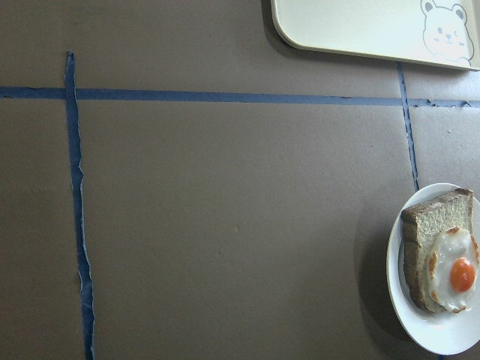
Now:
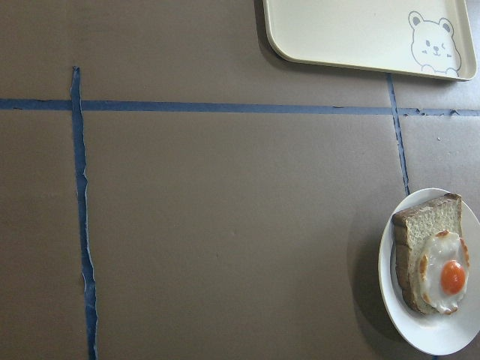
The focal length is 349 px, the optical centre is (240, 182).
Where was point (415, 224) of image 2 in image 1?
[425, 221]
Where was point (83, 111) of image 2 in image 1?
[78, 100]
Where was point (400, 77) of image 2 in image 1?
[411, 66]
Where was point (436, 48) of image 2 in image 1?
[448, 36]
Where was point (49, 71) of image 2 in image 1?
[42, 57]
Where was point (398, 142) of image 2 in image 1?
[408, 134]
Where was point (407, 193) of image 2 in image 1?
[416, 187]
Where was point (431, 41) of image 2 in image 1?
[444, 29]
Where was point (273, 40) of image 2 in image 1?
[279, 25]
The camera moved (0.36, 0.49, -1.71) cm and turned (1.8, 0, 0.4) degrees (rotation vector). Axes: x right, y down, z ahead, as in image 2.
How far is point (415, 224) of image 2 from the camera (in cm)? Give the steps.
Match in image 1: (425, 221)
Lens distortion: small
With the camera's turn undone = (425, 221) rotated by (-1.8, 0, -0.4) degrees = (426, 231)
Disparity in x = 426 - 415 = 11 px
Pixels from centre = 426 - 240 = 186 px
Depth = (focal length × move right - pixels from centre × move ahead) / disparity = (349 × 0.36 - 186 × (-1.71)) / 11 = (125.64 - (-318.06)) / 11 = 443.7 / 11 = 40.3 cm
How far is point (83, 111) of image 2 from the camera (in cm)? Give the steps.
Match in image 1: (78, 100)
Lens distortion: small
With the camera's turn undone = (78, 100) rotated by (-1.8, 0, -0.4) degrees = (79, 113)
Disparity in x = 79 - 83 = -4 px, too small to triangulate
Estimated depth ≈ 32.3 cm
